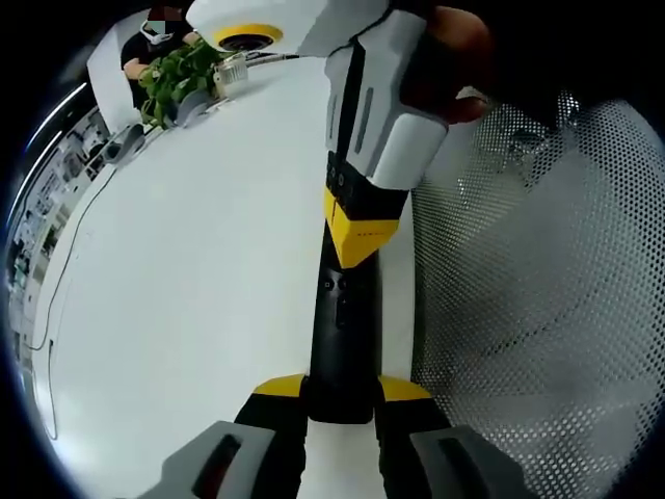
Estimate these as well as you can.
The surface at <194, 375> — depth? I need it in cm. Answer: Its depth is about 11.7 centimetres.
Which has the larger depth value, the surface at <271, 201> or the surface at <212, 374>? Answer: The more distant is the surface at <271, 201>.
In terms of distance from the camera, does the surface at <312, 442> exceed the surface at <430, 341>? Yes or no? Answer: No.
